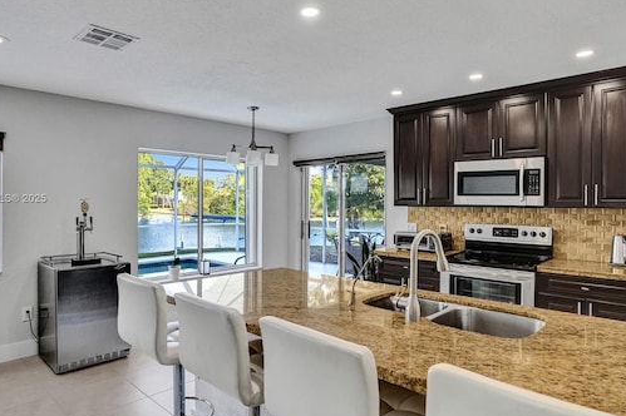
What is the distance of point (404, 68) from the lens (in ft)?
10.7

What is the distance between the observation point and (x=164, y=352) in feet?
6.64

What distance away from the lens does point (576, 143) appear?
141 inches

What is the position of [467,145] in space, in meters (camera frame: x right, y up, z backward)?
(1.48, 0.60, -4.17)

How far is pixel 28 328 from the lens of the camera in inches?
148

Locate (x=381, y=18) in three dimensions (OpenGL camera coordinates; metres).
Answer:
(0.38, 1.05, -2.35)

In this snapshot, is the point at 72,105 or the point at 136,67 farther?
the point at 72,105

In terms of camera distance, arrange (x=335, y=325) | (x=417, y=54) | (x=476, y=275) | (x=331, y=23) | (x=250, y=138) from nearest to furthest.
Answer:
(x=335, y=325)
(x=331, y=23)
(x=417, y=54)
(x=476, y=275)
(x=250, y=138)

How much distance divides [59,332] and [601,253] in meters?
4.63

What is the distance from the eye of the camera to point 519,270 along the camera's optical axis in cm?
353

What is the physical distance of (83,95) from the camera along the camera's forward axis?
3937mm

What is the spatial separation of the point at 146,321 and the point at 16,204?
2574 mm

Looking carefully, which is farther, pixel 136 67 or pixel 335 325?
pixel 136 67

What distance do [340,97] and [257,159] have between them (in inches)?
39.6

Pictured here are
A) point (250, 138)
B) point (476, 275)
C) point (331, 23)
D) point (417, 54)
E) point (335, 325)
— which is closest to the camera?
point (335, 325)

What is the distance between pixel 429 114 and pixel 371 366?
3670 millimetres

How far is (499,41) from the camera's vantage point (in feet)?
8.98

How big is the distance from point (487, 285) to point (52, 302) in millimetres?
3711

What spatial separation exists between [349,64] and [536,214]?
2.36 metres

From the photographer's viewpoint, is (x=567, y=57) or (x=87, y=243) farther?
(x=87, y=243)

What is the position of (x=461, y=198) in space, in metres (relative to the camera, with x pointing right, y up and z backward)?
(1.42, 0.09, -4.18)

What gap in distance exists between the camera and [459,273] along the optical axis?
383 cm

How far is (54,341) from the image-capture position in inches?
136
